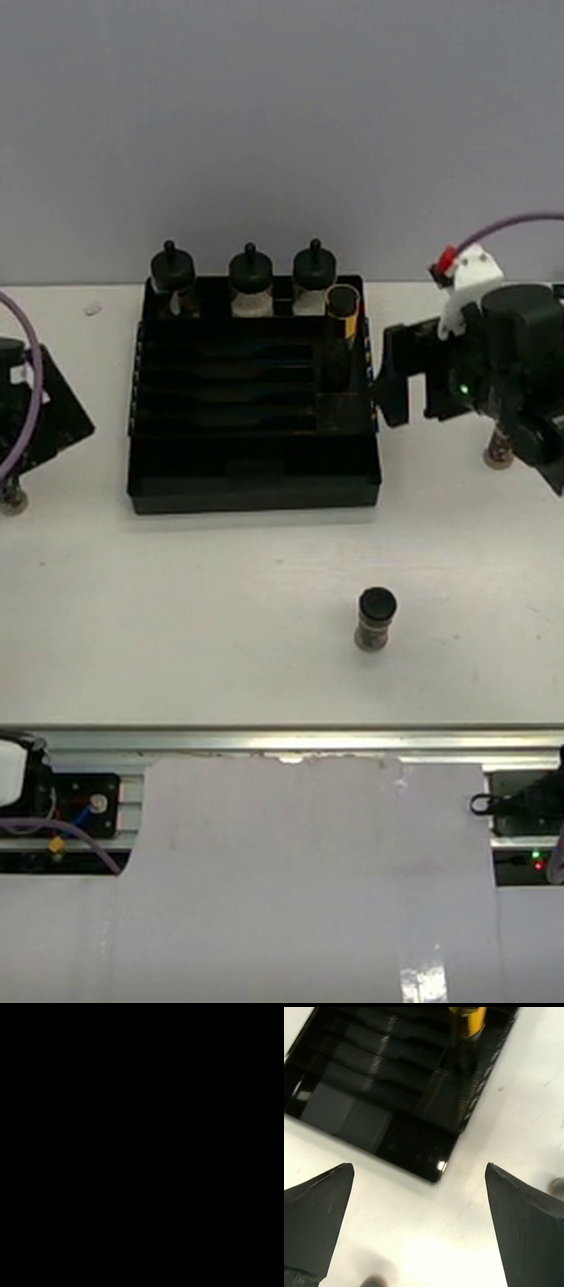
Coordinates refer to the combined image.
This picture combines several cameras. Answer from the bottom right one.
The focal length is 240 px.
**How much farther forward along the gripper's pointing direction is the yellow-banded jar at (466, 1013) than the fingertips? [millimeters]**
201 mm ahead.

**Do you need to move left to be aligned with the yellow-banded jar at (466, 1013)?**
No.

